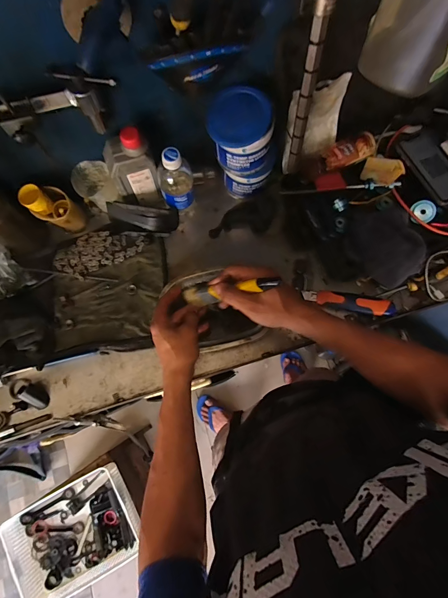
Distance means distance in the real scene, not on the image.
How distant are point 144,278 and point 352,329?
1.325 ft

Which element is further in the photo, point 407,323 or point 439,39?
point 407,323

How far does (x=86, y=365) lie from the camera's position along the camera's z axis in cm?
58.9

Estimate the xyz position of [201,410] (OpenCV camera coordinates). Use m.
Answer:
(-0.099, 0.485, 1.374)

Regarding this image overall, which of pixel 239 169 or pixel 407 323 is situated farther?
pixel 407 323

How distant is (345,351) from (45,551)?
1.07m

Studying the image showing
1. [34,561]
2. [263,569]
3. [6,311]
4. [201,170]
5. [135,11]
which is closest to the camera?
[263,569]

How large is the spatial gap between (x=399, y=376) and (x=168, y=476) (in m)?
0.32

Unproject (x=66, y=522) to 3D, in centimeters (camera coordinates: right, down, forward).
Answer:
(-46.3, 65.8, 92.6)

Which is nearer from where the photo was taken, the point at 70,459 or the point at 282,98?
the point at 282,98

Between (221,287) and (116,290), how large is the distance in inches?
10.38

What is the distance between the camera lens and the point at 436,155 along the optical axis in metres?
0.59

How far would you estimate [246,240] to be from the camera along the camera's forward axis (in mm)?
657

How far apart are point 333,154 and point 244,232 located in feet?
0.71

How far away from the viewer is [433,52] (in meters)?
0.20

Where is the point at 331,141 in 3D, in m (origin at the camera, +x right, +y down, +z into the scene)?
(0.206, -0.302, 0.606)

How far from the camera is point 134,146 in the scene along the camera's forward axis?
0.51m

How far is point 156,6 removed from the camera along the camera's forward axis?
379mm

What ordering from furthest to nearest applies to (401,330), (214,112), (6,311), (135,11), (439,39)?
(401,330)
(6,311)
(214,112)
(135,11)
(439,39)

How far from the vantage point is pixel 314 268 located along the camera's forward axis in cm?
63.7

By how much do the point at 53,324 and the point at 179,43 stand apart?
505mm

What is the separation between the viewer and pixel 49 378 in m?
0.59

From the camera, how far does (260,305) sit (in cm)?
42.6
